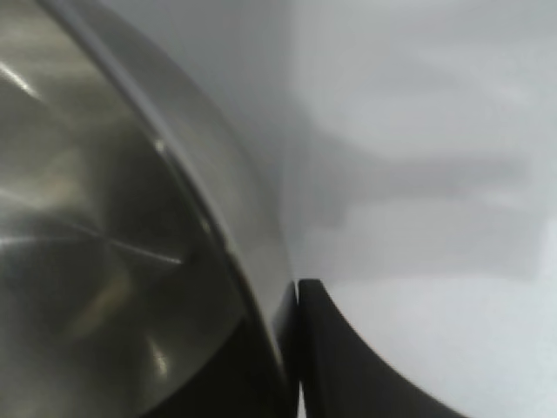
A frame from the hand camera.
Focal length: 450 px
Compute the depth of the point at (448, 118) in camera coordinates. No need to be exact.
0.11 meters
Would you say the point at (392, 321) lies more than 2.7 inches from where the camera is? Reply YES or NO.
YES
